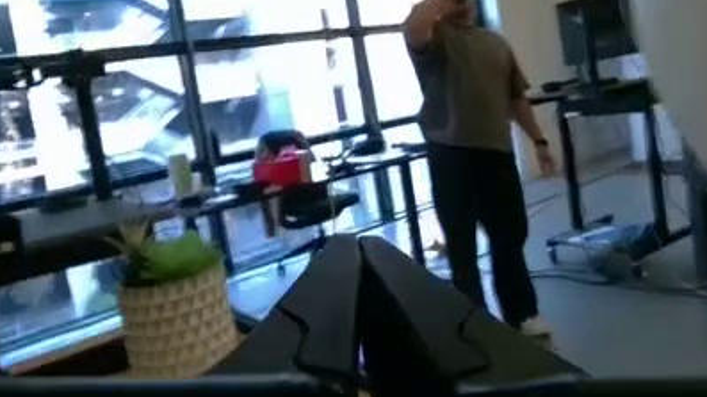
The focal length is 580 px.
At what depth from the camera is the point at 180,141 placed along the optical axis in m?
3.71

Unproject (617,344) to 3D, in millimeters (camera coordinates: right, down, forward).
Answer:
(1038, 575, 2427)

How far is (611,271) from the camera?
3127 mm

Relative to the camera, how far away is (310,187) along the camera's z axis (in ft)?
9.26

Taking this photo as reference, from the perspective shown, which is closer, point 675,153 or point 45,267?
point 45,267

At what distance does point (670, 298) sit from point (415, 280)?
306.8cm

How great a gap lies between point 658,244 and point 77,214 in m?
2.90

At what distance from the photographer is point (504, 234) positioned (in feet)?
8.01

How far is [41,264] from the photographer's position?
95.1 centimetres

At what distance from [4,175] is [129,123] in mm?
777

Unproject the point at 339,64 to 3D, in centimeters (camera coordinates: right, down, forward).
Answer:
(-11.6, -101.0, 432.8)

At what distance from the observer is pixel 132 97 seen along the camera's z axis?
139.30 inches

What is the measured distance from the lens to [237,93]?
3925 millimetres

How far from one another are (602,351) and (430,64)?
130.5cm

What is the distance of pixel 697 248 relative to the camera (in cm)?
282.5

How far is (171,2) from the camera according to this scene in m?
3.65

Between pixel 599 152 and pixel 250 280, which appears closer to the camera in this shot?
pixel 250 280

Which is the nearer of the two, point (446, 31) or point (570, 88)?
point (446, 31)

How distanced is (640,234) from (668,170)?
1.212 feet

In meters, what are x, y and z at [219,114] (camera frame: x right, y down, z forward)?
(-0.915, -0.570, 3.863)

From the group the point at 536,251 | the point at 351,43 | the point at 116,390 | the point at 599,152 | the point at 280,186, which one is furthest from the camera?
the point at 599,152

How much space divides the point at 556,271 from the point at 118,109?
276.3cm

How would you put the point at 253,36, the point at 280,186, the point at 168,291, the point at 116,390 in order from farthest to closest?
the point at 253,36 → the point at 280,186 → the point at 168,291 → the point at 116,390
